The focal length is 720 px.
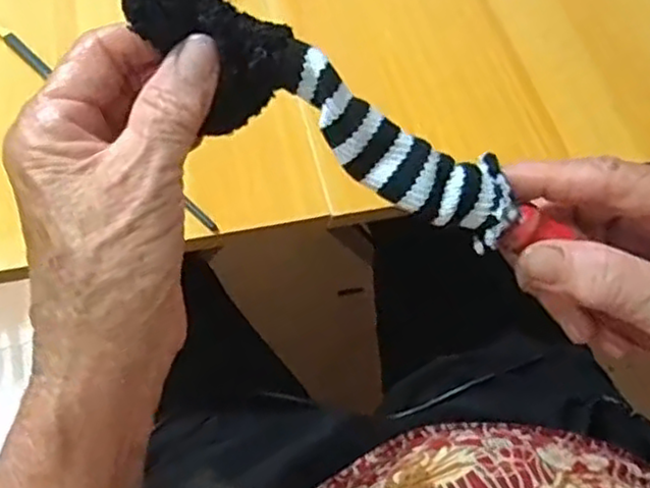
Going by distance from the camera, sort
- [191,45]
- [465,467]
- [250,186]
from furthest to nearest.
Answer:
[250,186] > [465,467] > [191,45]

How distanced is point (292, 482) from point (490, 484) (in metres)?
0.142

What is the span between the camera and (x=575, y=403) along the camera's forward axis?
41.7cm

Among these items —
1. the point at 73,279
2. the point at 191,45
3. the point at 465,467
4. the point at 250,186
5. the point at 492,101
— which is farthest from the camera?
the point at 492,101

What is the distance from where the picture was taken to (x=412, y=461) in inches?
13.39

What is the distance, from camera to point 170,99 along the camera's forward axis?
9.62 inches

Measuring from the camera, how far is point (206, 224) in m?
0.411

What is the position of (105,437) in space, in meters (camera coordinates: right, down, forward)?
(-0.072, 0.063, 0.242)

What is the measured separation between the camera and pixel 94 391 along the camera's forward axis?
0.763ft

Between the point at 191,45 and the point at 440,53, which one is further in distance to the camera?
the point at 440,53

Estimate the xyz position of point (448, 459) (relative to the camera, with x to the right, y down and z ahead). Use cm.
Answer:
(5.5, 9.6, 32.9)

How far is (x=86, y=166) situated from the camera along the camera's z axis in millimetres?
236

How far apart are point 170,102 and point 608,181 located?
0.161 m

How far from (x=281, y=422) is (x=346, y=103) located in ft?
0.872

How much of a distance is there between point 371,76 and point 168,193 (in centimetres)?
28.4

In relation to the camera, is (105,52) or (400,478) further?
(400,478)

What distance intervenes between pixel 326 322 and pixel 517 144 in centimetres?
53.4

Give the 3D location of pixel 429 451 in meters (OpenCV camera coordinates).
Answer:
(0.048, 0.096, 0.341)

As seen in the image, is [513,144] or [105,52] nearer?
[105,52]

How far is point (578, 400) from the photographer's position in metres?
0.421

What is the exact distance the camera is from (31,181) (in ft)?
0.767

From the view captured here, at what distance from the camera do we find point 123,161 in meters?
0.234

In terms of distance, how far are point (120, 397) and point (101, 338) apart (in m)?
0.024
